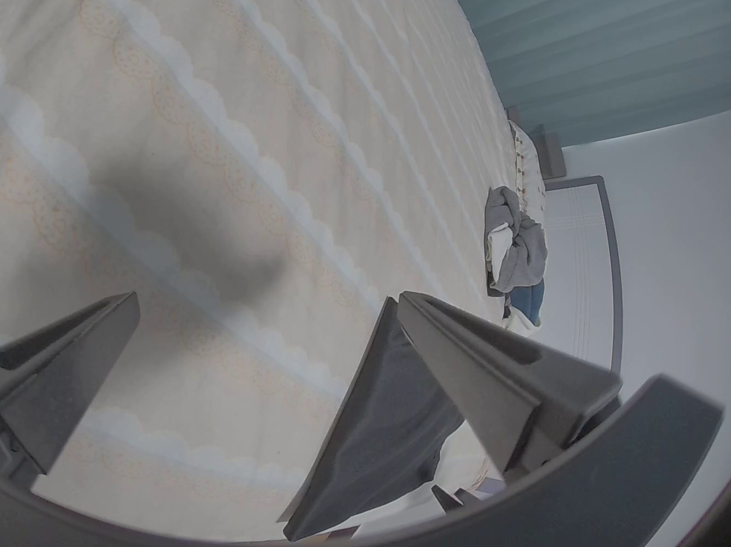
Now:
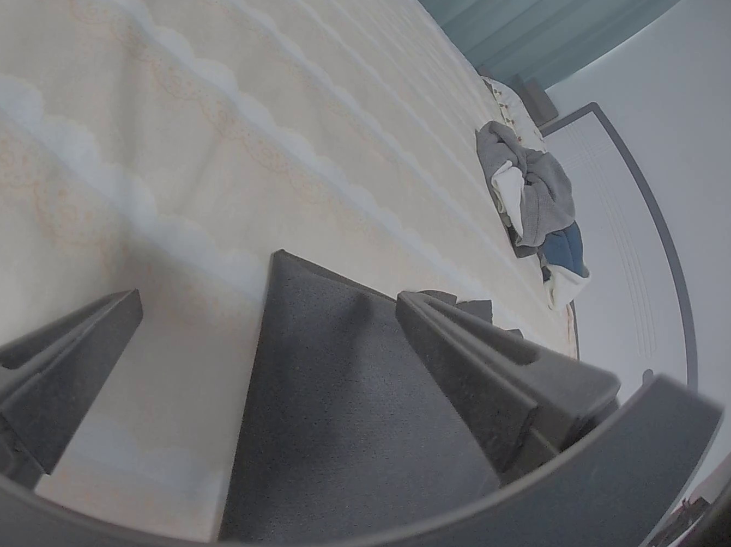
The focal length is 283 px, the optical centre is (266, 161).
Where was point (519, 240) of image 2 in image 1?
[493, 284]
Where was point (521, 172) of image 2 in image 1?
[512, 233]
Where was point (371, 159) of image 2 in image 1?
[425, 226]
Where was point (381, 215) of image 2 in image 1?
[422, 262]
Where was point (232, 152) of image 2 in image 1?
[375, 230]
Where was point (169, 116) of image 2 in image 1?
[356, 211]
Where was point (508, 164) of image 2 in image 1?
[504, 225]
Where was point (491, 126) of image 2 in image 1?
[503, 190]
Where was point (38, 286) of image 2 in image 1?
[312, 304]
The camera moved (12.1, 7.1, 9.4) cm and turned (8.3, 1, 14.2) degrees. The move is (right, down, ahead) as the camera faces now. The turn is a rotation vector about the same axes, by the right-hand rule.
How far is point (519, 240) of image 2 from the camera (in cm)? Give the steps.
Match in image 1: (493, 284)
Lens distortion: too large to triangulate
Estimated depth ≈ 33.0 cm
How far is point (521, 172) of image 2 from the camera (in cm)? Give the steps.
Match in image 1: (512, 233)
Lens distortion: too large to triangulate
Estimated depth ≈ 37.2 cm
